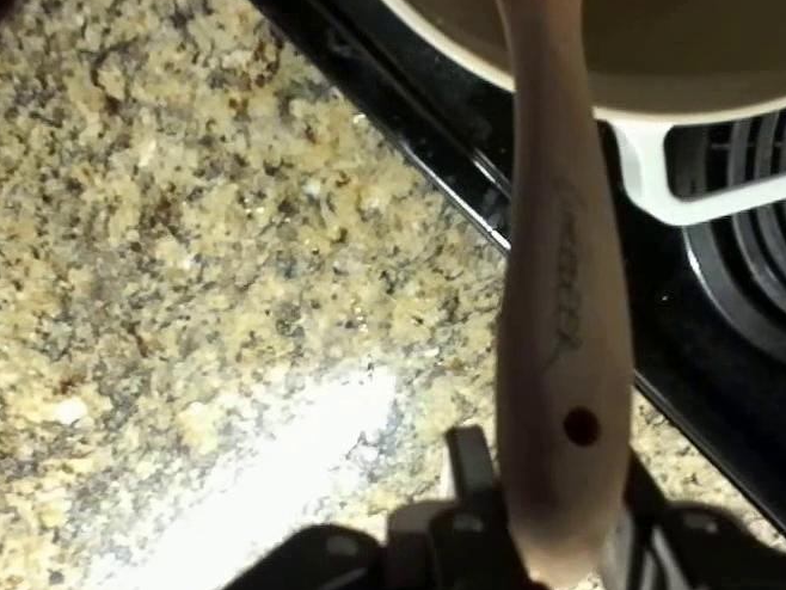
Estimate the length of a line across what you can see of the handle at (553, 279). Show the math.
Actual size ≈ 2.1 cm
Edge pixels: (506, 281), (625, 278)
Size in the image = √((625 - 506)² + (281 - 278)²) = 119 px
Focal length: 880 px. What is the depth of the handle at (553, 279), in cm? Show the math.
Distance from the camera = focal length · actual size / size in the image = 880 · 2.1 / 119 = 15.5 cm
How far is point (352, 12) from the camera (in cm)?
34.0
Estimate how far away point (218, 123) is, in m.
0.404
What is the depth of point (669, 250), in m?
0.401
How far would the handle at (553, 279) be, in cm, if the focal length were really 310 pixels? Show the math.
Distance from the camera = focal length · actual size / size in the image = 310 · 2.1 / 119 = 5.5 cm
